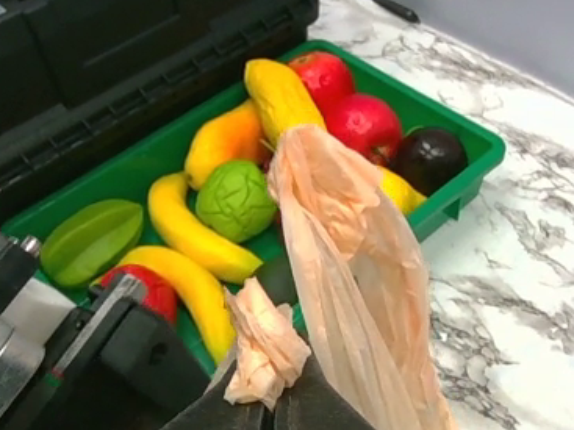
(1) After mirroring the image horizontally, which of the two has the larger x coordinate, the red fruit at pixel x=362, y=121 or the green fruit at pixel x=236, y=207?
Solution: the green fruit
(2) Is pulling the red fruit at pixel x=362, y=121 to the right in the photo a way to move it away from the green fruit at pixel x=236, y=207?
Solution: yes
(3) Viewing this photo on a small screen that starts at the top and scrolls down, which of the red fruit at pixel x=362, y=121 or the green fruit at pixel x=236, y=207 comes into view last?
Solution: the green fruit
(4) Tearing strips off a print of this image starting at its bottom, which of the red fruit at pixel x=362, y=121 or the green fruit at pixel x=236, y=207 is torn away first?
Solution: the green fruit
